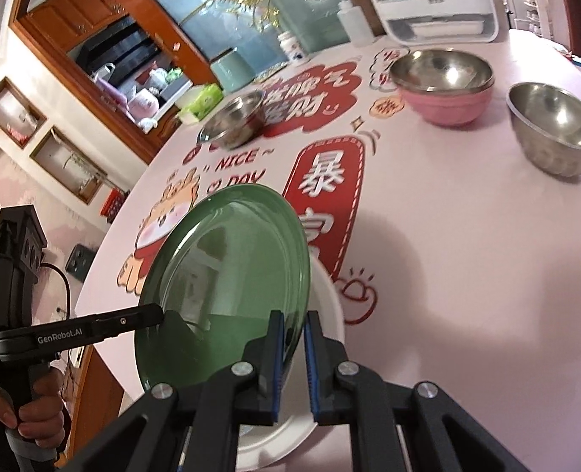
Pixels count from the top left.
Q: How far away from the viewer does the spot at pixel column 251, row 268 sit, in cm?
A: 15.1 centimeters
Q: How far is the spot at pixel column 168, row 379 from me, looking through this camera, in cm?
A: 15.2 centimeters
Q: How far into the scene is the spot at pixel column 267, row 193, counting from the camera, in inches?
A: 6.2 inches
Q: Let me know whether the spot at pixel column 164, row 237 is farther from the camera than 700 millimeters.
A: no
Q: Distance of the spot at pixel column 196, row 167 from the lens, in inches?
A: 19.5 inches
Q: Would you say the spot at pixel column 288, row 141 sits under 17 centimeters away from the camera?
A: no
